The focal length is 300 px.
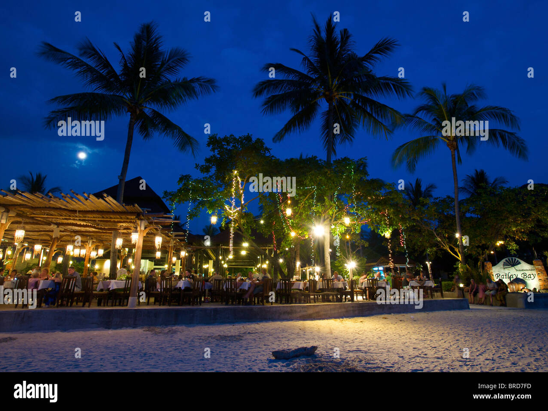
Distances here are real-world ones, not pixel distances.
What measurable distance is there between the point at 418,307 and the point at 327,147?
8272 mm

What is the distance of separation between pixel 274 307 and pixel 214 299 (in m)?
3.41

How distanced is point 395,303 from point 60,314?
9.74m

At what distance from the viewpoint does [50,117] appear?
442 inches

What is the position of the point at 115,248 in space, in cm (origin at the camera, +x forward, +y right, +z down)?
(1252, -664, 181)

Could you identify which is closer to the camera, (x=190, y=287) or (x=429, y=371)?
(x=429, y=371)

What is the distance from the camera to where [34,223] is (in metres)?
10.9

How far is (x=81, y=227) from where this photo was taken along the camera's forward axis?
11632 mm

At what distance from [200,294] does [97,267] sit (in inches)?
772

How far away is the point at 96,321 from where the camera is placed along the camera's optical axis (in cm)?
695

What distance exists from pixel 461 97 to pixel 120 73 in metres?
17.5

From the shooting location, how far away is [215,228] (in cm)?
6375

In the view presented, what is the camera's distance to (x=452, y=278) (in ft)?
88.9

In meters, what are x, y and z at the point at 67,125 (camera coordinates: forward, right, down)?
(11.19, -7.75, -3.01)

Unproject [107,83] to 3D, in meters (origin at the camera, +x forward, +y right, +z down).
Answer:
(12.05, -6.72, -4.92)

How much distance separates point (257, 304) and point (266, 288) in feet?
2.64

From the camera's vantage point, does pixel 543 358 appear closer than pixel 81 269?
Yes

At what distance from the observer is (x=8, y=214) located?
866cm

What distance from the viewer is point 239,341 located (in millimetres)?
5621

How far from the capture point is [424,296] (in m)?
13.9
